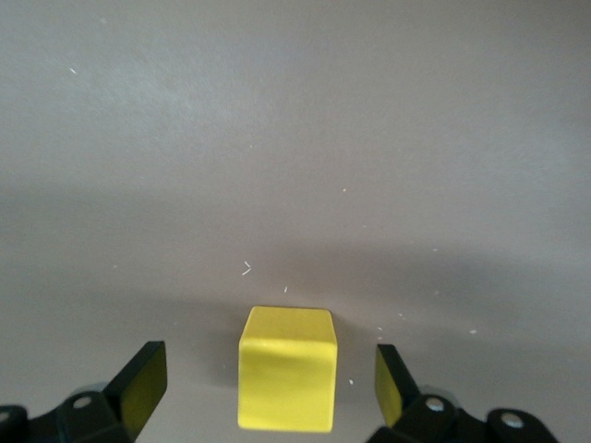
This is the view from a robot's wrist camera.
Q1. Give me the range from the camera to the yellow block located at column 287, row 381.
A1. 18.1 cm

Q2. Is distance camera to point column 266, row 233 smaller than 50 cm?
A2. yes

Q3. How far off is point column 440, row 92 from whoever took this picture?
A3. 20.7 cm

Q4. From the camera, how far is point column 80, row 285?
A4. 22.9 cm

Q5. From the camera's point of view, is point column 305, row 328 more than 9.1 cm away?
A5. yes

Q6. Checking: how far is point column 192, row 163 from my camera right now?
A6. 21.7 cm

